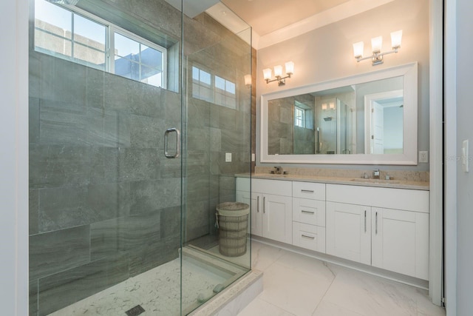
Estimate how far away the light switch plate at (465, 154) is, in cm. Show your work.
Edge pixels: (465, 139), (465, 172)
Real size ≈ 11.5 cm
Size in pixels = 172 − 139 = 33 px
Focal length ≈ 210 px
Depth = focal length × real size ÷ size in pixels = 210 × 11.5 ÷ 33 = 73.2 cm
